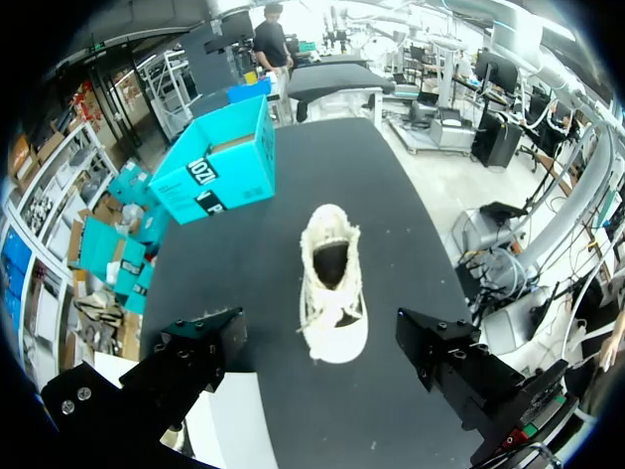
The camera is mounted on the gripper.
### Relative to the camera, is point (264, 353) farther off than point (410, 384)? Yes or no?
Yes.

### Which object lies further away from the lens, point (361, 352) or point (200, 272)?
Point (200, 272).

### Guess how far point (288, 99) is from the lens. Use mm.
1205 millimetres.

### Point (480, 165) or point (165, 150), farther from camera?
Point (165, 150).

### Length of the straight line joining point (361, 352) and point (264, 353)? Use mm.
154 millimetres.

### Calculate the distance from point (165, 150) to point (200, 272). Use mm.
3888 millimetres.

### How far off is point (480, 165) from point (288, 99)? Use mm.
1959 millimetres.

